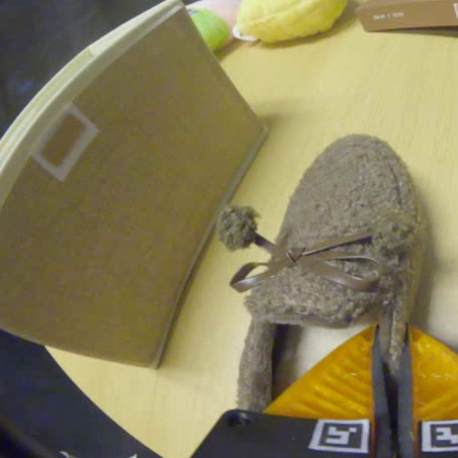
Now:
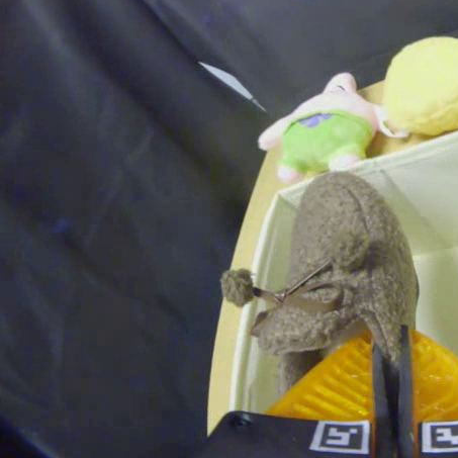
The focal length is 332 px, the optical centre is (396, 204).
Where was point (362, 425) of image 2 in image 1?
on the gripper
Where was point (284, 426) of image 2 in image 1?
on the gripper
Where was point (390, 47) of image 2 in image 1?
out of view
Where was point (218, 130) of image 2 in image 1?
hidden
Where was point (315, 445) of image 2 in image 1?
on the gripper
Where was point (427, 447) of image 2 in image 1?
on the gripper
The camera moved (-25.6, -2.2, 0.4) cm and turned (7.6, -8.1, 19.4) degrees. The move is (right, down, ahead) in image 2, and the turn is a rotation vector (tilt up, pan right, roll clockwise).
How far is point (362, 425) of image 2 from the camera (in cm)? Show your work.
Same point in image 1: it moves with the camera, so can't triangulate
Estimated depth ≈ 6.7 cm
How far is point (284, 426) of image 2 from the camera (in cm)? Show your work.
Same point in image 1: it moves with the camera, so can't triangulate
Estimated depth ≈ 6.4 cm
